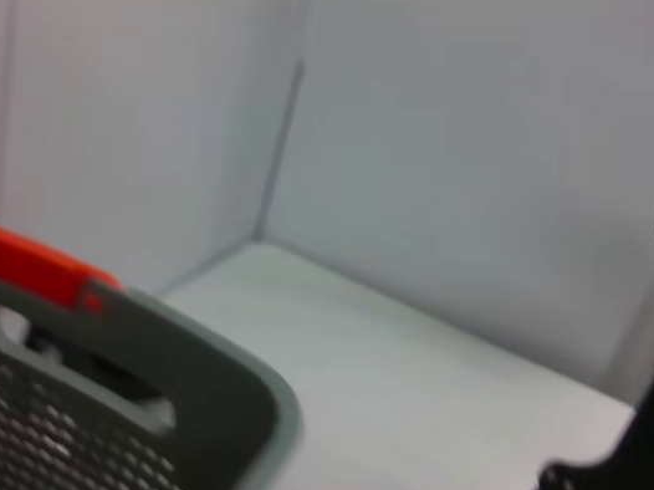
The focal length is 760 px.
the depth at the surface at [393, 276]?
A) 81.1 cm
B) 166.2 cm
A
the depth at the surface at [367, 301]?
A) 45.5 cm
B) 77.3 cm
B
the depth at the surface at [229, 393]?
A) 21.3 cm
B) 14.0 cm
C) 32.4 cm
C
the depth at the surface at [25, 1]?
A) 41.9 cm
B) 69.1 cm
A
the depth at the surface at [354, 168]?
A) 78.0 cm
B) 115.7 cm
A
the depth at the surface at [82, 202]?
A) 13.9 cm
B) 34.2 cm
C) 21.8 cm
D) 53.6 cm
D
